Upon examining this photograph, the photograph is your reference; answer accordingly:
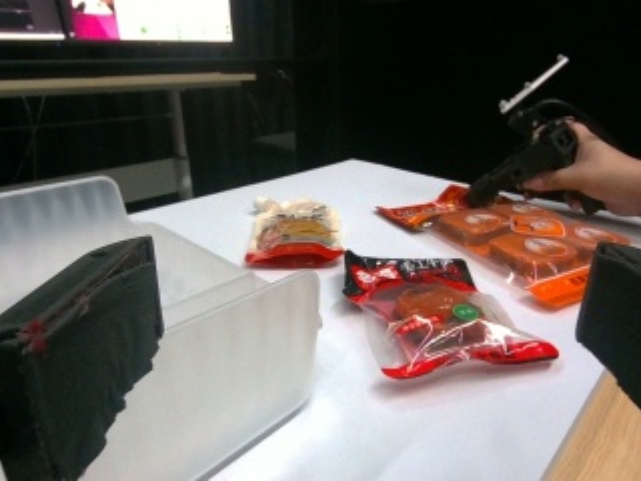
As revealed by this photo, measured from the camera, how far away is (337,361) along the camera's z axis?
279 millimetres

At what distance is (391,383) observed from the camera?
0.26m

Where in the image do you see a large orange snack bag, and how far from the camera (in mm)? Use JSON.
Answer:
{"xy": [513, 235], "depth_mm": 419}

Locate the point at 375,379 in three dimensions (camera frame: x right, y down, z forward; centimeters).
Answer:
(3.3, 8.5, 26.3)

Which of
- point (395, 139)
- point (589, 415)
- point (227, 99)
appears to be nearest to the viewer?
point (589, 415)

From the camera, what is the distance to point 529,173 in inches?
18.76

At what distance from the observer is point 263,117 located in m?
2.68

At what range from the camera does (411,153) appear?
4.829 feet

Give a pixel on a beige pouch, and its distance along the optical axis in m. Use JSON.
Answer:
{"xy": [291, 231], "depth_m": 0.433}

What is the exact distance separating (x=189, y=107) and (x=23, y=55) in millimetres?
971

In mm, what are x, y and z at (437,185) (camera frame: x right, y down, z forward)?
(177, -83, 652)

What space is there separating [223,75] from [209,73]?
0.06 metres

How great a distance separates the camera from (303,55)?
5.258ft

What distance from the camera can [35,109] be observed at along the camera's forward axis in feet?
5.52

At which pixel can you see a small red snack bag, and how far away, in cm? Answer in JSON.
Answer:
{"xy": [435, 317], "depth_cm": 28.4}

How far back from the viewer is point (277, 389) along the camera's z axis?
214mm

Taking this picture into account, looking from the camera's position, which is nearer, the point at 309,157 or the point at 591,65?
the point at 591,65

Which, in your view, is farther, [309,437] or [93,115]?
[93,115]

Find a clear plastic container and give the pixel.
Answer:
(205, 331)

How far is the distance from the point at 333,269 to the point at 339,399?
164 mm

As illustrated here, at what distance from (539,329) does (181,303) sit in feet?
0.81
